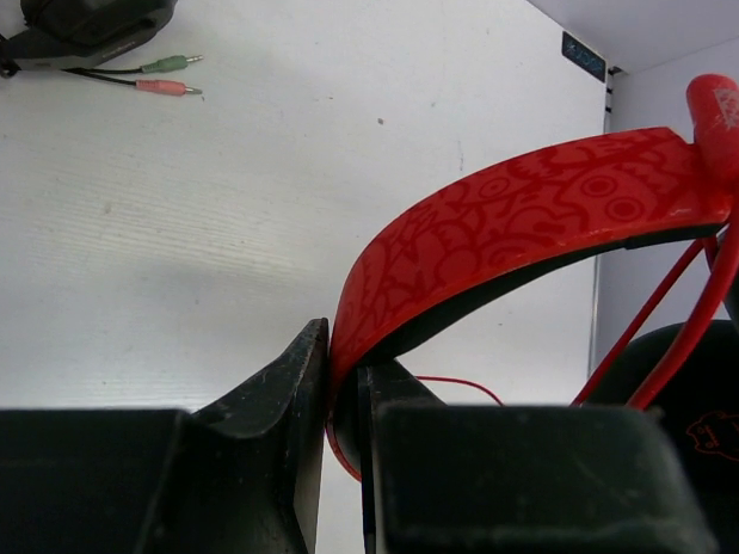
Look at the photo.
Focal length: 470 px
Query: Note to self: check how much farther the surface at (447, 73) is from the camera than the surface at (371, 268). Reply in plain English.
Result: About 40.1 centimeters further away.
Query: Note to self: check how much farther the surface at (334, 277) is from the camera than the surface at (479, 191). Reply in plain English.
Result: About 33.3 centimeters further away.
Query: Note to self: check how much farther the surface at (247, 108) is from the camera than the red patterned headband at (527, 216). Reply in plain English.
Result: About 29.3 centimeters further away.
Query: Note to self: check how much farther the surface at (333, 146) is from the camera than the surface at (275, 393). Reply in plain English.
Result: About 34.1 centimeters further away.
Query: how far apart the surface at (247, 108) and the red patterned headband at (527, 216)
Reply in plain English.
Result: Around 34.2 centimeters, point to point.
